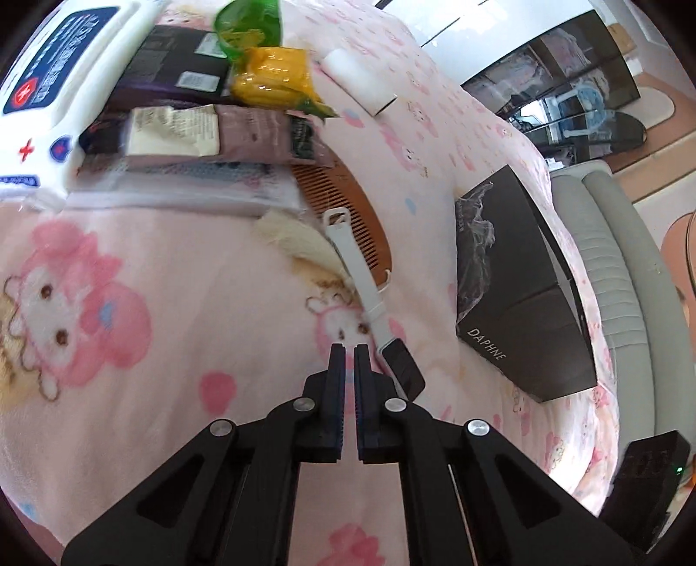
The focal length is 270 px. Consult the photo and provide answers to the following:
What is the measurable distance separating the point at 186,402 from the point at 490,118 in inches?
51.71

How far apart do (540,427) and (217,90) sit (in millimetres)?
556

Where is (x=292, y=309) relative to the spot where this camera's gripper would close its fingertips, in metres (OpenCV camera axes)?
(-0.026, -0.022, 0.001)

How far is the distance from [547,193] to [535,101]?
1073 mm

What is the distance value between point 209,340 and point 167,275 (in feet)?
0.111

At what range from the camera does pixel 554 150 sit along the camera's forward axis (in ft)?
4.717

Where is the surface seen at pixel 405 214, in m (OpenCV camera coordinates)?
(0.052, -0.060, 0.225)

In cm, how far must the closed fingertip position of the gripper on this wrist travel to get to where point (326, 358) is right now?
1.1

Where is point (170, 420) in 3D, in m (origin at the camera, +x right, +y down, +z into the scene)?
(-0.066, 0.051, 0.075)

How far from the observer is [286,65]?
0.393 feet

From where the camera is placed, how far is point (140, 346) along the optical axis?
78 millimetres

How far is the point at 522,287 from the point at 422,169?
185 mm

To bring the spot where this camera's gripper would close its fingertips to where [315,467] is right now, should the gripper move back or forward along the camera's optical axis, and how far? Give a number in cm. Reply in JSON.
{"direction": "back", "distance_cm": 2.4}

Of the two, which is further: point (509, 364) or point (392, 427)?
point (509, 364)

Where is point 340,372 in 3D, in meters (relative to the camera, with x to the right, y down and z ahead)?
(-0.002, 0.032, 0.093)

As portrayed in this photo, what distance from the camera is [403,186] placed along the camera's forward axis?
24.0cm

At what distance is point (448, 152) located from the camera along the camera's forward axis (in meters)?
0.408

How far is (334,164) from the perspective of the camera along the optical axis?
178 mm

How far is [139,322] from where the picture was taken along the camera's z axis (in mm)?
81

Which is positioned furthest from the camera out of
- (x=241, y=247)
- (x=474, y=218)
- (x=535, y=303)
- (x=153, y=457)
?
(x=474, y=218)

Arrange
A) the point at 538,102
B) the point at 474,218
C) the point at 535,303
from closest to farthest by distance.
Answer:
the point at 535,303 < the point at 474,218 < the point at 538,102

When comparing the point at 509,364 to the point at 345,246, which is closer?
the point at 345,246

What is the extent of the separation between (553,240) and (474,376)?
0.325m

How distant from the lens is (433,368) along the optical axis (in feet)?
0.610

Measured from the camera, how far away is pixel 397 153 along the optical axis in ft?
0.866

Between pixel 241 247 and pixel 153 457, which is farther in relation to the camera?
pixel 241 247

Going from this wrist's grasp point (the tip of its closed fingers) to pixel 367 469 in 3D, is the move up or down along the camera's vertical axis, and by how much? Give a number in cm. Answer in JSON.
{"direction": "down", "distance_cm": 6.8}
